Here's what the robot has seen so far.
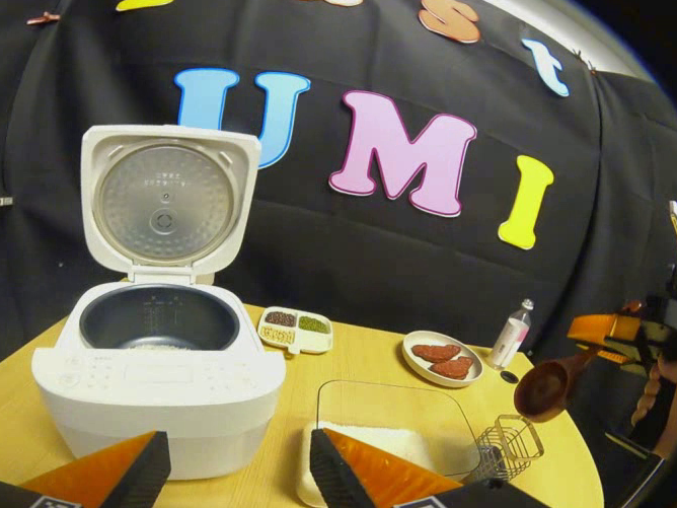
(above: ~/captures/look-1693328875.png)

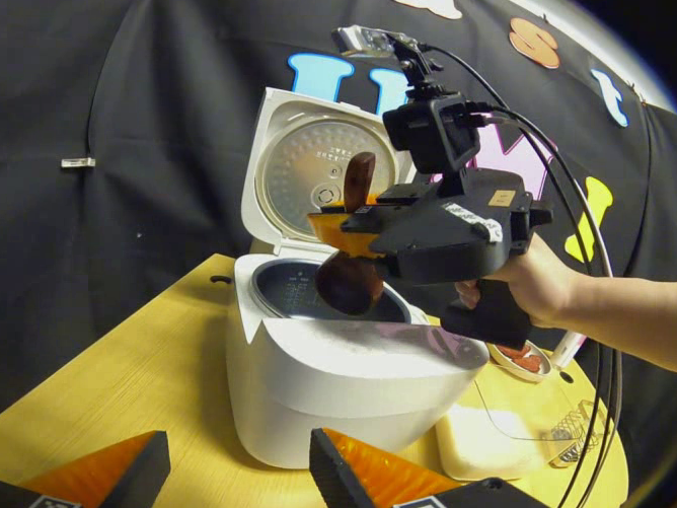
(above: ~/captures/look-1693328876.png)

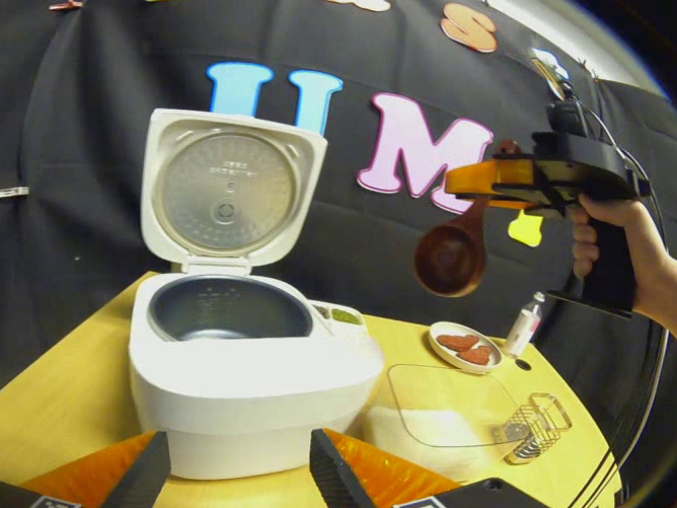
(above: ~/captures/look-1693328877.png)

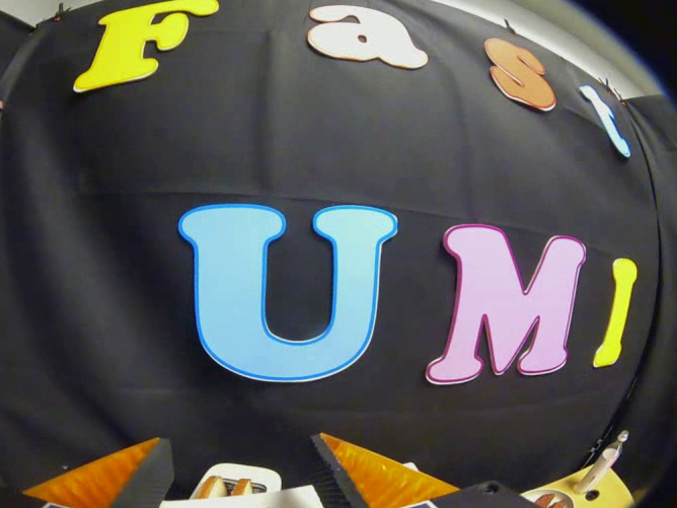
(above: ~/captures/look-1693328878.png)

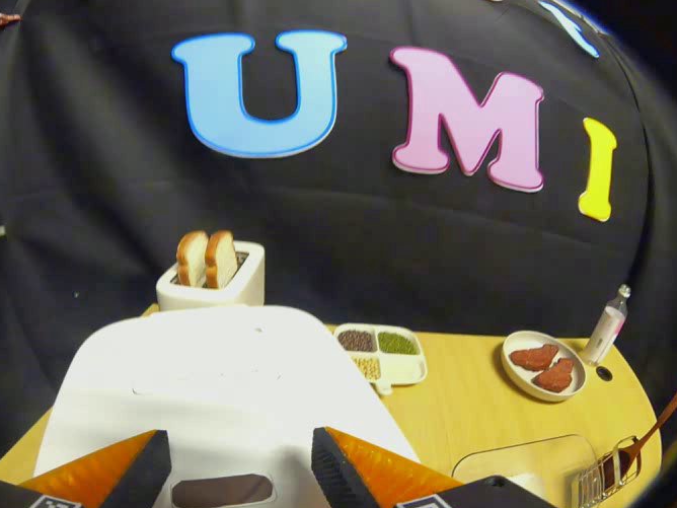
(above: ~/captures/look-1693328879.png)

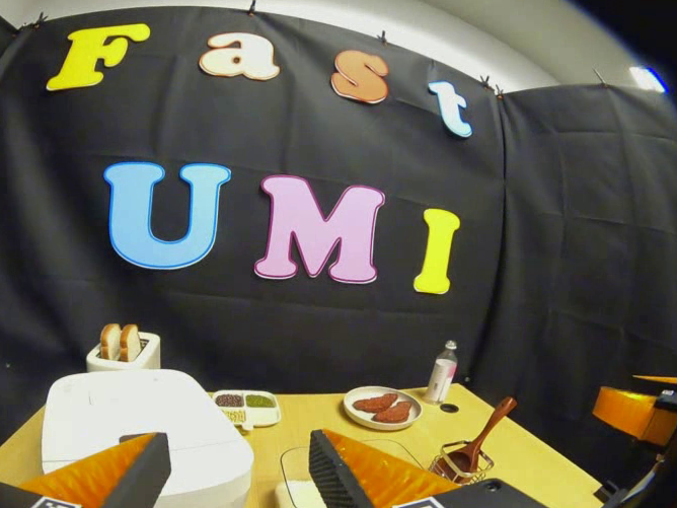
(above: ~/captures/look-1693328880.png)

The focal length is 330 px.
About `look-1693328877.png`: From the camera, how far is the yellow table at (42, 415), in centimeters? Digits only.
21.6

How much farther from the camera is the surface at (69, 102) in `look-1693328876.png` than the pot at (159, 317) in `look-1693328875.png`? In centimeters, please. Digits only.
6.3

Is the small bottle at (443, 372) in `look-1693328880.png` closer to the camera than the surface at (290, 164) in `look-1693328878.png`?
no

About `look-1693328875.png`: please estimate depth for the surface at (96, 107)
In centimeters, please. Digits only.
57.1

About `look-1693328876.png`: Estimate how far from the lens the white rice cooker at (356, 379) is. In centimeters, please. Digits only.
19.8

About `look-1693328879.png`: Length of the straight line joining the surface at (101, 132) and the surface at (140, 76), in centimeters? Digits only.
14.9

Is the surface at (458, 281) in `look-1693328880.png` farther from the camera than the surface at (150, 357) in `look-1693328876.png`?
yes

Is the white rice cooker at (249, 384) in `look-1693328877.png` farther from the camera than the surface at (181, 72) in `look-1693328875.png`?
no

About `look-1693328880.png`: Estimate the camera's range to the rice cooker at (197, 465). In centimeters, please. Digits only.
22.6

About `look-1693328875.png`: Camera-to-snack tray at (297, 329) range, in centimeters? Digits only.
63.4

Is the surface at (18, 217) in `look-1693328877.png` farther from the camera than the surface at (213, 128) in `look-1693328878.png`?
yes

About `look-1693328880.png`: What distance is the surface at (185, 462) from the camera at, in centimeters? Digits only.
22.5

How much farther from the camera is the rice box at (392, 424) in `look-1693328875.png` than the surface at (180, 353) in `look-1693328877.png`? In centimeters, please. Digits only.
23.4

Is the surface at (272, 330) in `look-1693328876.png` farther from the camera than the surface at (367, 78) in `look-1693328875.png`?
no

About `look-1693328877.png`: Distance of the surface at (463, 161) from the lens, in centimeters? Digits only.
78.6

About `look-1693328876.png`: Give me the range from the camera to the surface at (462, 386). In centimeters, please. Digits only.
25.1

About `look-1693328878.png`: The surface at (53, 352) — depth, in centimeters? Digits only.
35.7

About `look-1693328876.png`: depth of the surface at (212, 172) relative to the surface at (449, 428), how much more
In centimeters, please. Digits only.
35.6

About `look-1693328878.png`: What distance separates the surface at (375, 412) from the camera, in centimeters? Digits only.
46.6

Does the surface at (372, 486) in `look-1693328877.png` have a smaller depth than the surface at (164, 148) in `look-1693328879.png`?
yes

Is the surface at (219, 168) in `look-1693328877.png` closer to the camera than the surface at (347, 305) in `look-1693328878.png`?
yes

